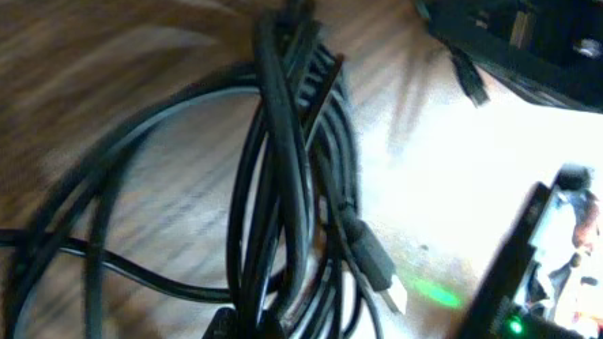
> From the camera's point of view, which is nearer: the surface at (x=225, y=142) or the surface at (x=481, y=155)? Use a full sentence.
Weighing the surface at (x=225, y=142) against the surface at (x=481, y=155) for camera distance, the nearer is the surface at (x=225, y=142).
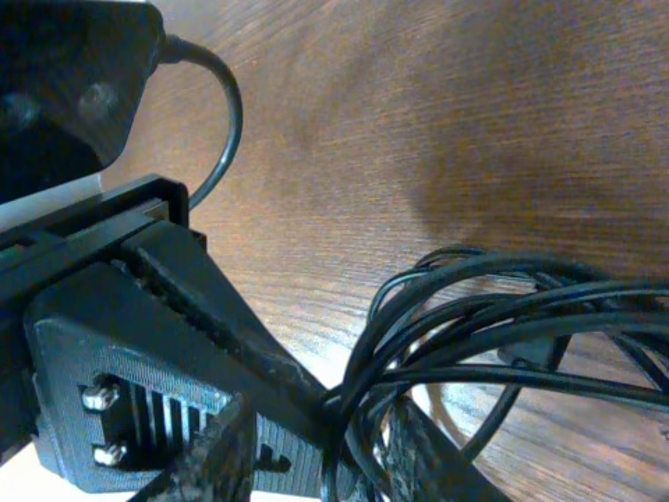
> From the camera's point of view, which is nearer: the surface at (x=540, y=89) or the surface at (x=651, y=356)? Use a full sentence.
Weighing the surface at (x=540, y=89) against the surface at (x=651, y=356) for camera distance, the nearer is the surface at (x=651, y=356).
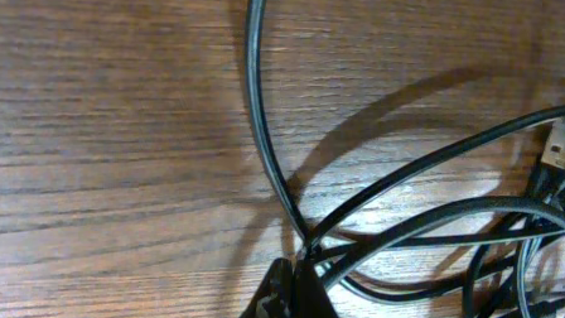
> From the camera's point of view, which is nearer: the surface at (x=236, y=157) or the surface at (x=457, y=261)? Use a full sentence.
Weighing the surface at (x=236, y=157) against the surface at (x=457, y=261) for camera distance, the nearer is the surface at (x=236, y=157).
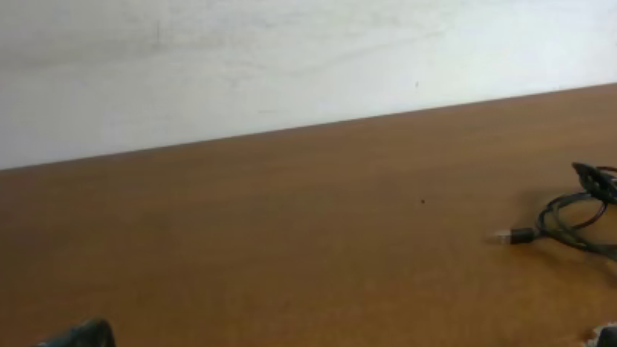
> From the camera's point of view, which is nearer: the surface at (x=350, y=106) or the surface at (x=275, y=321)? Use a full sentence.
Weighing the surface at (x=350, y=106) against the surface at (x=275, y=321) for camera distance, the nearer is the surface at (x=275, y=321).
